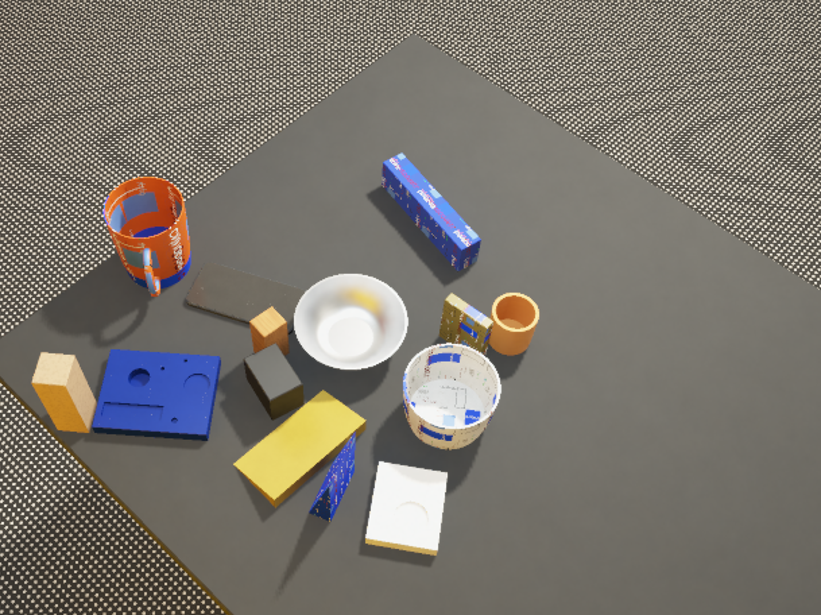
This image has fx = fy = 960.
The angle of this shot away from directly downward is 34 degrees.
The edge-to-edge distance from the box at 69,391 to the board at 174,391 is 0.5 centimetres.
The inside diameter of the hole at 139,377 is 2.7 centimetres.
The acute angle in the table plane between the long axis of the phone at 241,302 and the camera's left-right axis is 18 degrees.
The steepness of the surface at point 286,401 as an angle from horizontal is 89 degrees.
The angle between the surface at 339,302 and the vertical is 47 degrees.
